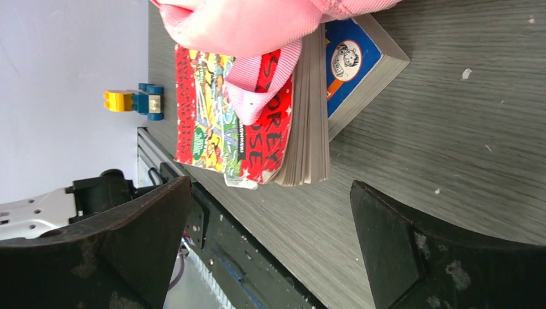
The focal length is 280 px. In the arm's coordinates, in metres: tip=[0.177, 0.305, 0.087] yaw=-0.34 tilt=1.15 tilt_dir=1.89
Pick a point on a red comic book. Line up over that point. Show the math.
Red comic book: pixel (228, 147)
Spot straight below the gripper: (313, 181)
Gap right in the picture: about -0.074 m
Gap up in the picture: about 0.017 m
Picture right, in the arm's axes = (cos(yaw), sin(yaw)) = (cos(-0.34), sin(-0.34)) = (0.943, -0.333)
Picture up, in the arm's axes = (-sin(yaw), cos(yaw)) = (0.333, 0.943)
Move = gap right * picture right + gap up * picture up = -0.074 * (0.943, -0.333) + 0.017 * (0.333, 0.943) = (-0.064, 0.041) m
New position = tip + move = (0.177, 0.305) + (-0.064, 0.041) = (0.113, 0.346) m
Length of the move = sqrt((-0.064)^2 + 0.041^2) = 0.076 m
Lined up to begin with (within 0.02 m)? 0.076 >= 0.02, so no
